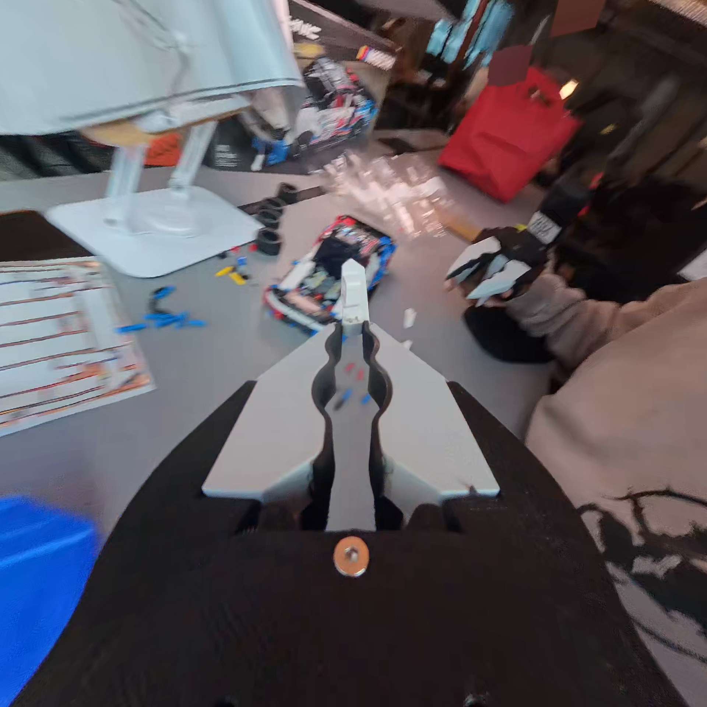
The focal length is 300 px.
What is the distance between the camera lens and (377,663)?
0.130ft

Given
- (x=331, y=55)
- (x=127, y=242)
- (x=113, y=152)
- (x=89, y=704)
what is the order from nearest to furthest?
1. (x=89, y=704)
2. (x=127, y=242)
3. (x=331, y=55)
4. (x=113, y=152)

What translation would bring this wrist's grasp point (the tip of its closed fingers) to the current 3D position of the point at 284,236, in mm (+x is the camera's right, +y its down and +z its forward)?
(-119, -186, 356)

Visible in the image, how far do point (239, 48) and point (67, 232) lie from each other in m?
0.286

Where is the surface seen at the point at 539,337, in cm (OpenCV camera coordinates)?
(33.7, -2.8, 53.7)

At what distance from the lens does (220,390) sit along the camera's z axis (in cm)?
29.1

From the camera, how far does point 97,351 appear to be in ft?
0.899

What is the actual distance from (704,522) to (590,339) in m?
0.329

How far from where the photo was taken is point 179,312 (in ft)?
1.097

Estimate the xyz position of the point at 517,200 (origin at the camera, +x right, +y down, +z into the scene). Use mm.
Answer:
(650, -606, 1172)

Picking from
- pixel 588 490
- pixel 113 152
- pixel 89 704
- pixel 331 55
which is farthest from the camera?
pixel 113 152

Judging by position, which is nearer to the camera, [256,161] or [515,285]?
[515,285]

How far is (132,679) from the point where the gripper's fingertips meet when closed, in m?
0.131

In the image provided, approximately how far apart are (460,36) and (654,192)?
3489mm

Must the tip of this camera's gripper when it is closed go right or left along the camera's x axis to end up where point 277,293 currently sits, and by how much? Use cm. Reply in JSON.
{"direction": "left", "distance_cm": 9.2}

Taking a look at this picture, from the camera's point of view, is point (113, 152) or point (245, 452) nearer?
point (245, 452)

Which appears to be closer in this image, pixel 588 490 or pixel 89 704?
pixel 89 704

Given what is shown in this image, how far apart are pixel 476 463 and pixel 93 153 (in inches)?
88.55

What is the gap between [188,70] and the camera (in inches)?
11.30

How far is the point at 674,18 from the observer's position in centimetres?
377.0

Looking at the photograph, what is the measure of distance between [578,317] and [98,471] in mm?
633

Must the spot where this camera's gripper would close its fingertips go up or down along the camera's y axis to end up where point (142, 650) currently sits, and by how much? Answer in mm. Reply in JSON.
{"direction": "down", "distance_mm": 55}

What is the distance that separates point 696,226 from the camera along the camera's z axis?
3.405ft

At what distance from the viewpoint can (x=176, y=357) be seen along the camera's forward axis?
0.298 meters

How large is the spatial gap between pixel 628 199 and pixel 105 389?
5.359 meters

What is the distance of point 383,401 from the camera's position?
98 mm

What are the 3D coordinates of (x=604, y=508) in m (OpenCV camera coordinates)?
(0.225, 0.139, 0.265)
